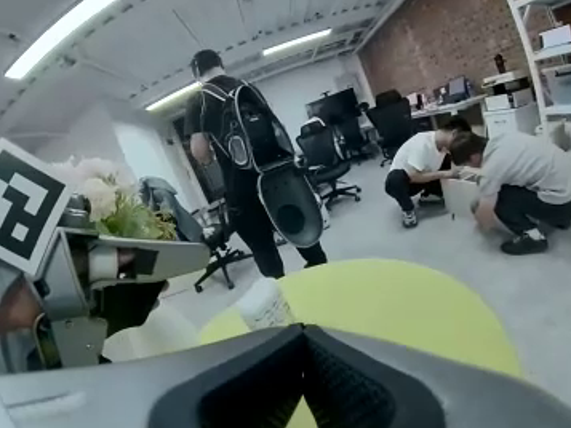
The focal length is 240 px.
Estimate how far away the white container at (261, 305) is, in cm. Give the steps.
Actual size ≈ 6.9 cm
Edge pixels: (240, 317), (284, 297)
Size in pixels = √((284 - 240)² + (317 - 297)²) = 48 px
Distance from the camera = focal length · actual size / size in pixels = 240 · 6.9 / 48 = 34.5 cm
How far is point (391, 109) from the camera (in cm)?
290.8
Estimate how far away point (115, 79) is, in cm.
285.3
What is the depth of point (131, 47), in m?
2.358
